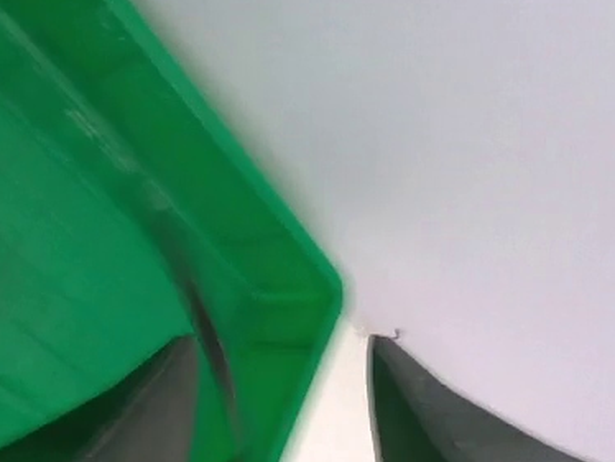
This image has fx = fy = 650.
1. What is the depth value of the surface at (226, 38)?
30.7 centimetres.
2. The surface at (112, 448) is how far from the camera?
8.2 centimetres.
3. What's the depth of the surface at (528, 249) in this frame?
36.2 centimetres.
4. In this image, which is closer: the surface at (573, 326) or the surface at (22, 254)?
The surface at (22, 254).
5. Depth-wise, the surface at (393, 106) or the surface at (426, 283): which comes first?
The surface at (393, 106).
